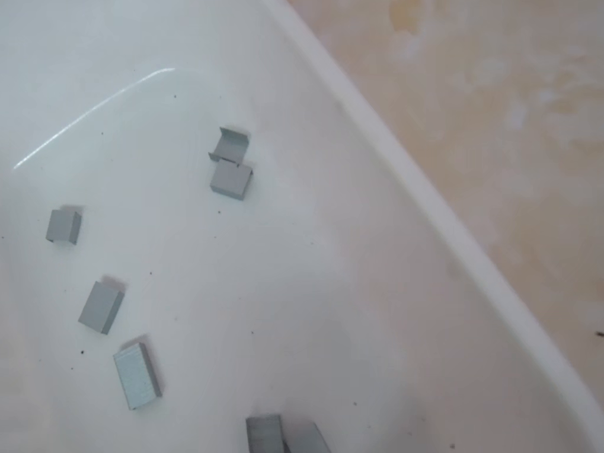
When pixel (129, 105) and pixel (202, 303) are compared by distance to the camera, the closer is pixel (202, 303).
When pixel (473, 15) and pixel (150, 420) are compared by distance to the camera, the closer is pixel (150, 420).
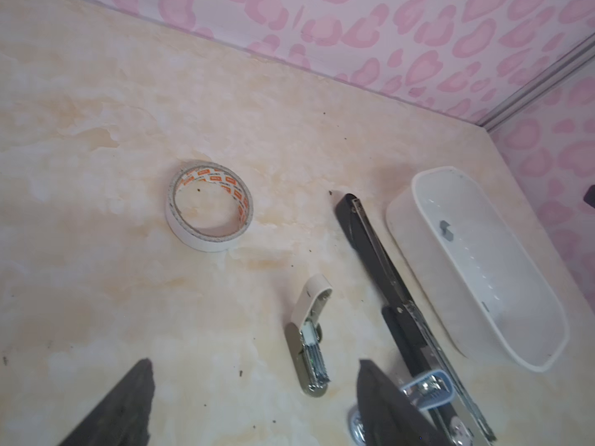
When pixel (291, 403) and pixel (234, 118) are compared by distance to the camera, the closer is pixel (291, 403).
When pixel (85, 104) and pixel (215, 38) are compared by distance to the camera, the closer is pixel (85, 104).
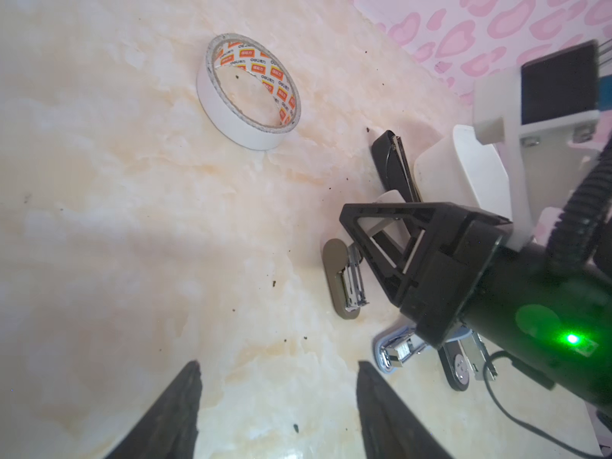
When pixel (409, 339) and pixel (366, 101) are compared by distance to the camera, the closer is pixel (409, 339).
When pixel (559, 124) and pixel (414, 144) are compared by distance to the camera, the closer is pixel (559, 124).
